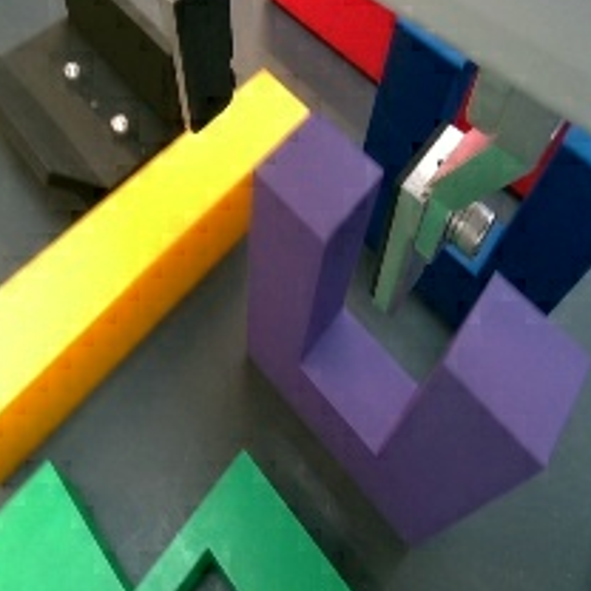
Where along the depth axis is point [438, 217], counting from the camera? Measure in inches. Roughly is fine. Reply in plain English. 4in or so.
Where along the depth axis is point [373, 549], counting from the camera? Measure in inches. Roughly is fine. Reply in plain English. 8in or so.
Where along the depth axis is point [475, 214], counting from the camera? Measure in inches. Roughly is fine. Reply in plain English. 4in or so.
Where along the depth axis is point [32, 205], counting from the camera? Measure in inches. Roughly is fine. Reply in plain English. 9in or so.
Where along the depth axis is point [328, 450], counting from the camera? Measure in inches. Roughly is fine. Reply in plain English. 8in or so.
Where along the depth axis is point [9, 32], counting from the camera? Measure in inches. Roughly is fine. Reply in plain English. 12in or so.
